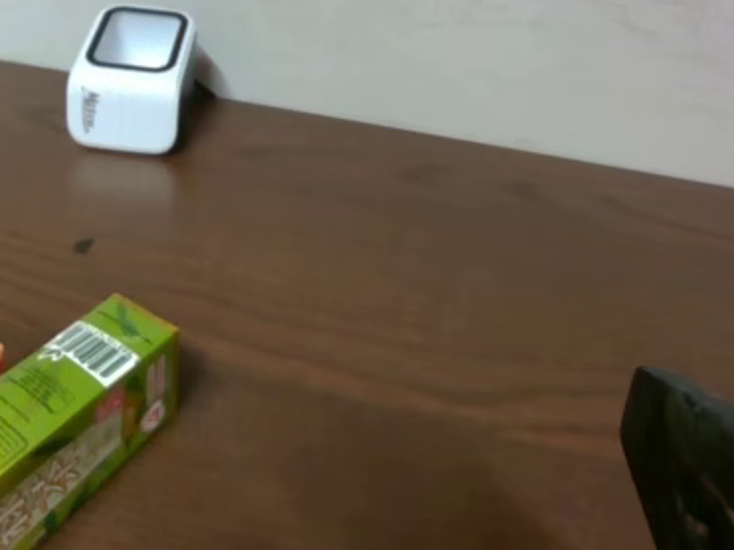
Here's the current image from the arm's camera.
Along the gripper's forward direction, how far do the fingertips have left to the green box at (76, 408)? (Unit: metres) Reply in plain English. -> Only counting the approach direction, the green box at (76, 408) is forward of the fingertip plane by 0.103m.
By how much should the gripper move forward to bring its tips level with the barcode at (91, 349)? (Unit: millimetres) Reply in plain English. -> Looking down the gripper's axis, the fingertips are behind the barcode at (91, 349) by 131mm.
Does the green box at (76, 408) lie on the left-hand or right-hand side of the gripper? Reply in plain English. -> The side of the gripper that the green box at (76, 408) is on is the left.
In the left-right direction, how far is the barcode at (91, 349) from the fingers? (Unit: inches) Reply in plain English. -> Lining my fingers up with the barcode at (91, 349) takes a sideways move of 3.0in to the left.
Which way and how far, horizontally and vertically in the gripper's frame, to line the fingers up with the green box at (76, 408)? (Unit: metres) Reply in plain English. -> To line the gripper up with the green box at (76, 408) in its own frame, it should move 0.075m to the left and 0.090m down.
